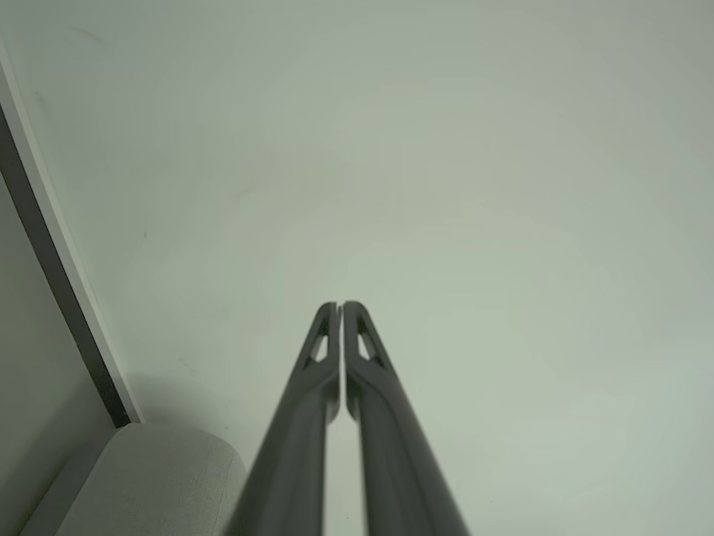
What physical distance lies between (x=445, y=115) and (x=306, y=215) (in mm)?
250

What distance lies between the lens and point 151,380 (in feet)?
2.383

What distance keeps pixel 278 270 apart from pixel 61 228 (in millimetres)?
361

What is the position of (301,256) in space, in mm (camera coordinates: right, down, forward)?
(-94, -20, 613)

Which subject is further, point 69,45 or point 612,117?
point 612,117

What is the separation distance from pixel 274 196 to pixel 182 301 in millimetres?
267

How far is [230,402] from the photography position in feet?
2.512

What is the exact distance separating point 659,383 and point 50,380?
121.2cm

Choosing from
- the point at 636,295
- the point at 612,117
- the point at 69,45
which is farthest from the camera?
the point at 636,295

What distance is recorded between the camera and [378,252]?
0.619 m

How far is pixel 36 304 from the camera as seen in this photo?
1.887 ft

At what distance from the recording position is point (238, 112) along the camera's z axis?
19.79 inches

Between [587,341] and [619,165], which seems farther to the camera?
[587,341]

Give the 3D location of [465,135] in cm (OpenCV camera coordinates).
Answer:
(15.6, -19.2, 54.0)

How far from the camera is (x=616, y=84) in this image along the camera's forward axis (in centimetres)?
51.6

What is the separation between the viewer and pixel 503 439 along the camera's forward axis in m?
0.854

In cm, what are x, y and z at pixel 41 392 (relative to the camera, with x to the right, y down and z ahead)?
(-55.7, 22.0, 57.6)

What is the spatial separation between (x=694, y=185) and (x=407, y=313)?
49.3 cm

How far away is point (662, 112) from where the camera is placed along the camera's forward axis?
0.534 metres

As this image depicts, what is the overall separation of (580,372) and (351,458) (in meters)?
0.521

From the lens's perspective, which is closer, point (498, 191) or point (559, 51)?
point (559, 51)

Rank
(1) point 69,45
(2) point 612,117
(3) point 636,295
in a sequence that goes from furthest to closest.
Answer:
(3) point 636,295 > (2) point 612,117 > (1) point 69,45

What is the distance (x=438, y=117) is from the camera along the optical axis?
0.525 m
